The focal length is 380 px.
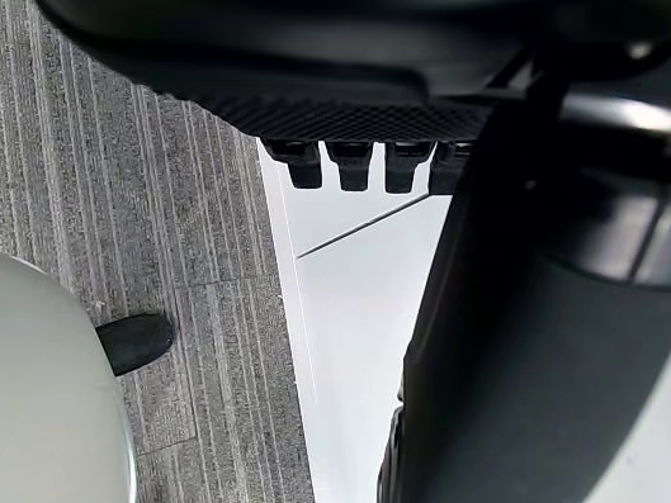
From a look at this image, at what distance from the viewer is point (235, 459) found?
573mm

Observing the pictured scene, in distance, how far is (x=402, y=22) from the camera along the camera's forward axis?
4.0 centimetres

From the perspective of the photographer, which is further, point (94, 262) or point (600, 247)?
point (94, 262)

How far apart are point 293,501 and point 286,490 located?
2.1 centimetres

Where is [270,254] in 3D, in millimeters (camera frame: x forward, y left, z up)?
(632, 103, -4)

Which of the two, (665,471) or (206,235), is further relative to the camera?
(206,235)

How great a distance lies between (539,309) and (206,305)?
23.29 inches

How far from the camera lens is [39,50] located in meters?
0.549

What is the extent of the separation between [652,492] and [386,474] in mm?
148

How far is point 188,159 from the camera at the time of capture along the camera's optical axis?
60.4 centimetres

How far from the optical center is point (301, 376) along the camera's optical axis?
586mm

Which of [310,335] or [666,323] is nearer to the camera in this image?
[666,323]

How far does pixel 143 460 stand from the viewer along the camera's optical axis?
0.533 m

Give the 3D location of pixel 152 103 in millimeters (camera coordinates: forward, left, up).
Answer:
(594, 267, 219)

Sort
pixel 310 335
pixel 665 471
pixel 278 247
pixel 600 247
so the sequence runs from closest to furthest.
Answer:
pixel 600 247 < pixel 665 471 < pixel 310 335 < pixel 278 247

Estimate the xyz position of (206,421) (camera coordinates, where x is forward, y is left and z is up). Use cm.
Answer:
(56.6, 18.2, -24.3)

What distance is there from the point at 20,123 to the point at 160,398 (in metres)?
0.404

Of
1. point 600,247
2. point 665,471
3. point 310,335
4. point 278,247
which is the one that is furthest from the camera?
point 278,247

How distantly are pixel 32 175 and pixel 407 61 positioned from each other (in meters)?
0.631

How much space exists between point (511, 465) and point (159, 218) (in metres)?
0.602

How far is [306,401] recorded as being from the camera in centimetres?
57.9

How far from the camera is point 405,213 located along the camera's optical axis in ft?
0.918

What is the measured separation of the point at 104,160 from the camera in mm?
562
